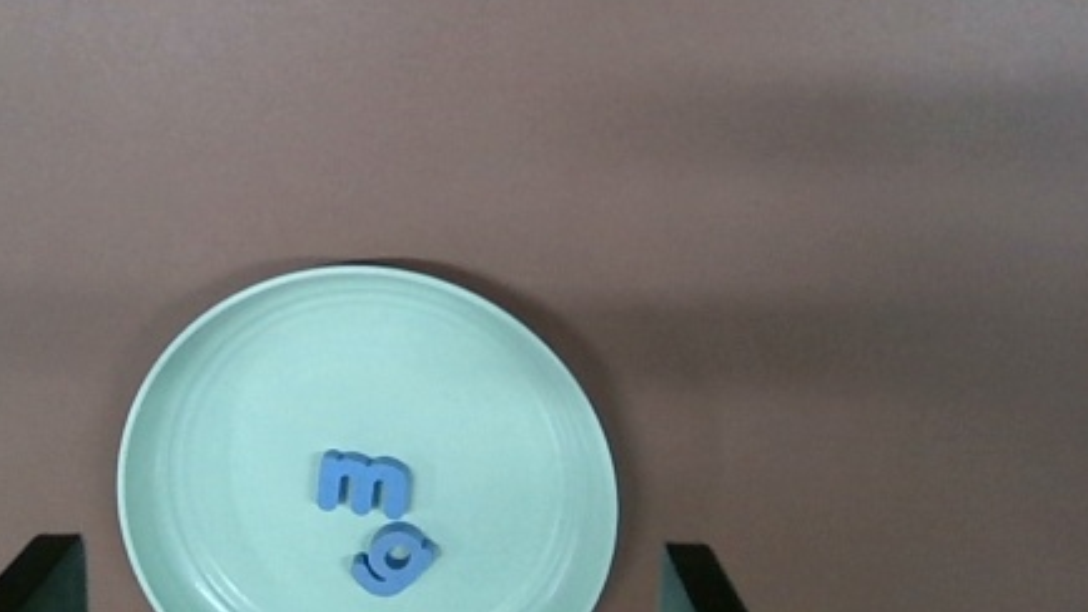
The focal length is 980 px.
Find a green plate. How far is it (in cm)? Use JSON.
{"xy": [364, 362], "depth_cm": 39.5}
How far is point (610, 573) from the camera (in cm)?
41.1
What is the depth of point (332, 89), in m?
0.380
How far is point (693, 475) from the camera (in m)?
0.401
